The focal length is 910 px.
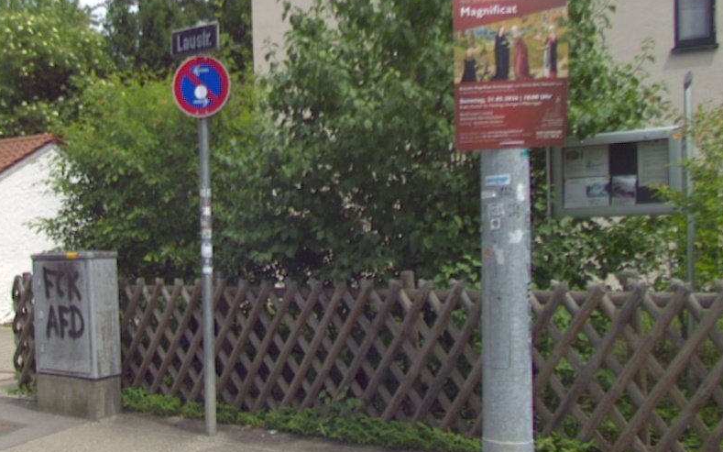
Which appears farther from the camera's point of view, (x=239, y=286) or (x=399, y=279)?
(x=239, y=286)

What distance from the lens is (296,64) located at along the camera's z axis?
263 inches

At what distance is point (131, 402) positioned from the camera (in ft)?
23.4

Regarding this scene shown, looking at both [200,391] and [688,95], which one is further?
[200,391]

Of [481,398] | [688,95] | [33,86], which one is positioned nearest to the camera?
[481,398]

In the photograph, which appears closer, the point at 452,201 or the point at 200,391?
the point at 452,201

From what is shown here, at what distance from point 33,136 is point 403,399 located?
16741 millimetres

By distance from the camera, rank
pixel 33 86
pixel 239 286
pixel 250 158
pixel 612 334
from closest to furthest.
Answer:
pixel 612 334
pixel 250 158
pixel 239 286
pixel 33 86

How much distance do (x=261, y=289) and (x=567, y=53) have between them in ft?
8.66

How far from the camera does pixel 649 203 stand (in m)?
6.41

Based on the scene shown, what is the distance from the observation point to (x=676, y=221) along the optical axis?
24.1 feet

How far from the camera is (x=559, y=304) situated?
18.3 ft

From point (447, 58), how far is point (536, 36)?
82 cm

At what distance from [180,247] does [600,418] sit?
12.2 ft

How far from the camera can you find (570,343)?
5662 mm

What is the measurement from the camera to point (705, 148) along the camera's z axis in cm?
643

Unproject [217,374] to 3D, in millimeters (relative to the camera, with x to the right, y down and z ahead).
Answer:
(-1263, 1277, 7991)

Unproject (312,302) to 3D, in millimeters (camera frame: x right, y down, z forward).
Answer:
(-341, 508, 6360)

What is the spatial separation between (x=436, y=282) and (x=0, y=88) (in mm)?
18317

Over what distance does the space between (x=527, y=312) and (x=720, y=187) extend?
1.44 meters

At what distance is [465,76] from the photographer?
520 cm

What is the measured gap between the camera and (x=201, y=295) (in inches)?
268

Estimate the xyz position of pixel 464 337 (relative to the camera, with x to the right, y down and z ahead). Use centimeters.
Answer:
(63, 70, 606)
